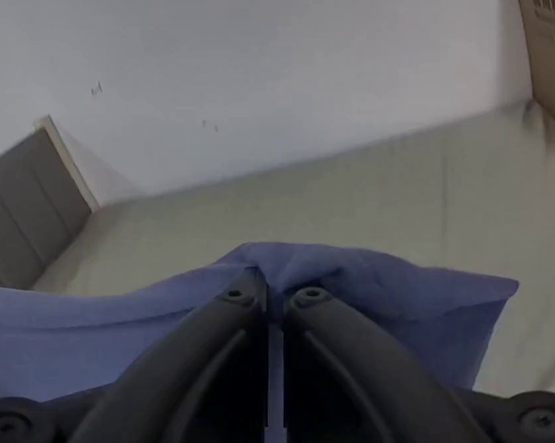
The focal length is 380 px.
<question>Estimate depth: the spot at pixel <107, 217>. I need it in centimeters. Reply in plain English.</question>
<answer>The spot at pixel <107, 217> lies at roughly 122 centimeters from the camera.</answer>
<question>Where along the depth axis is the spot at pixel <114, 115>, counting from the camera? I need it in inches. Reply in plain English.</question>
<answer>Measured from the camera, the spot at pixel <114, 115> is 44 inches away.</answer>
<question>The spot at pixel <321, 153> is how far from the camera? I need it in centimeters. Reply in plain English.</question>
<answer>The range from the camera to the spot at pixel <321, 153> is 106 centimeters.</answer>
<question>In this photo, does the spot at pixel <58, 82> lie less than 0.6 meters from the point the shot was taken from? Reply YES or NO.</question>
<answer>NO</answer>
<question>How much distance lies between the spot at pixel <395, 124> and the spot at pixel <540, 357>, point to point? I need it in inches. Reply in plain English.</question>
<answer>Measured in 3D, the distance from the spot at pixel <395, 124> to the spot at pixel <540, 357> is 29 inches.</answer>
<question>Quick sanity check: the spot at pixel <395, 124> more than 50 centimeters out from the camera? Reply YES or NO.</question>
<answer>YES</answer>
